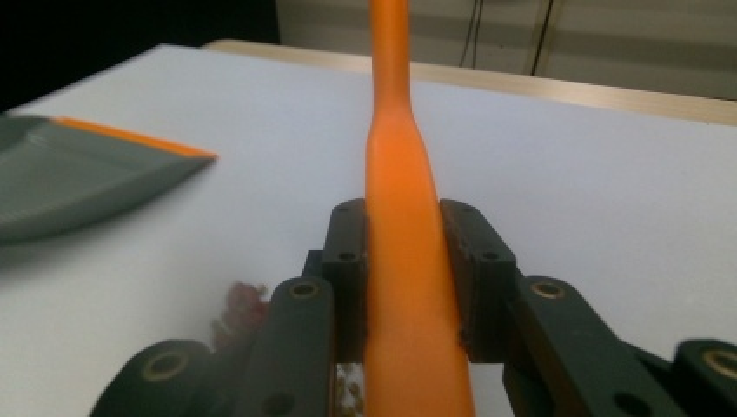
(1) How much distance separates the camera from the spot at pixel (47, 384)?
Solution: 16.0 cm
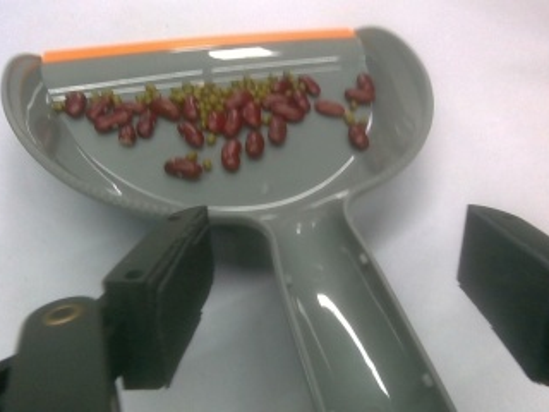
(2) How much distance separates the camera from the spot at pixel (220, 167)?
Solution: 16.6 cm
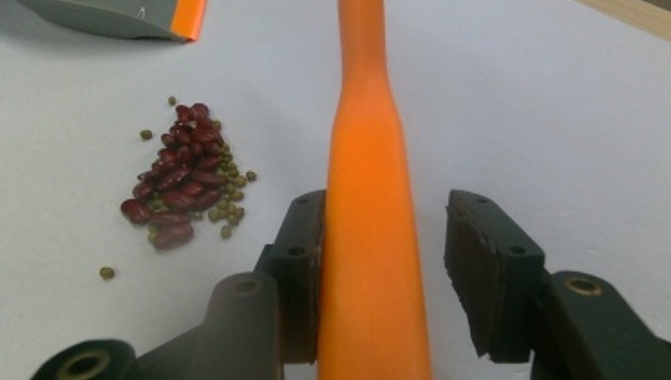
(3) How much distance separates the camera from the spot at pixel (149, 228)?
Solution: 17.0 cm
